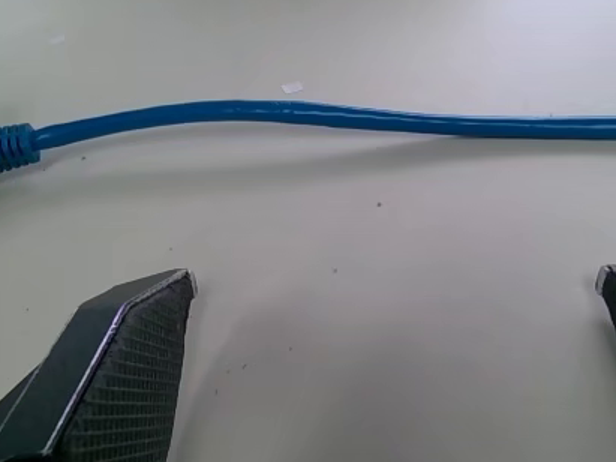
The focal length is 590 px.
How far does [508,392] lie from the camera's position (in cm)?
9.4

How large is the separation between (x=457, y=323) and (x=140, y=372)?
5.5 centimetres

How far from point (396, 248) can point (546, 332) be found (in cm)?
3.1

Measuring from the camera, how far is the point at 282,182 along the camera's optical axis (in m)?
0.128

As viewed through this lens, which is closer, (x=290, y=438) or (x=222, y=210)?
(x=290, y=438)

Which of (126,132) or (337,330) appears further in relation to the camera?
(126,132)

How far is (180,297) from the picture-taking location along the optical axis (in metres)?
0.094

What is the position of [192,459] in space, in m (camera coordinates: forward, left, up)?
(0.091, 0.018, -0.036)

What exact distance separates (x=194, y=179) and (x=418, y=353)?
0.210 feet

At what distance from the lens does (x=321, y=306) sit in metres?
0.108

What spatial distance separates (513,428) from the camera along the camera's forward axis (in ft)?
0.294

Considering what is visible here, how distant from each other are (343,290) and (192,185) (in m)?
0.045

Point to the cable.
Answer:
(420, 123)

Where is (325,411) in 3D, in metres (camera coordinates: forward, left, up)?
(0.095, -0.003, -0.030)

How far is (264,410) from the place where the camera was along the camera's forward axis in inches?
3.77

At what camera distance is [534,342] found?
99 mm

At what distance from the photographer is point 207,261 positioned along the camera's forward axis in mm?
117

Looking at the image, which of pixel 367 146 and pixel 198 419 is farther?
pixel 367 146
